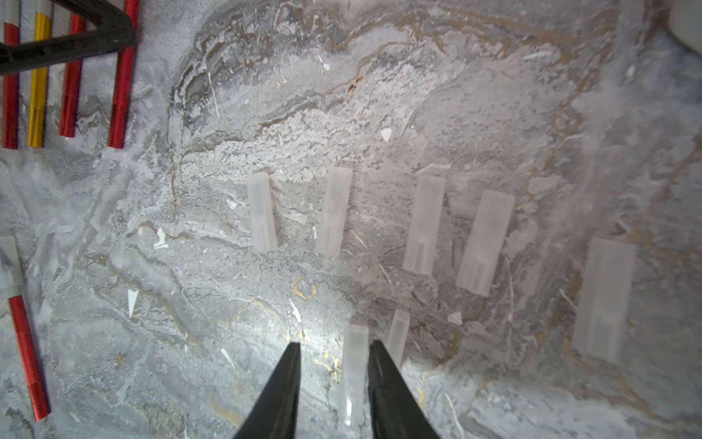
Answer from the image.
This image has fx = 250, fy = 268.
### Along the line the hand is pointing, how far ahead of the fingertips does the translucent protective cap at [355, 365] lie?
The approach depth from the fingertips to the translucent protective cap at [355, 365] is about 0.8in.

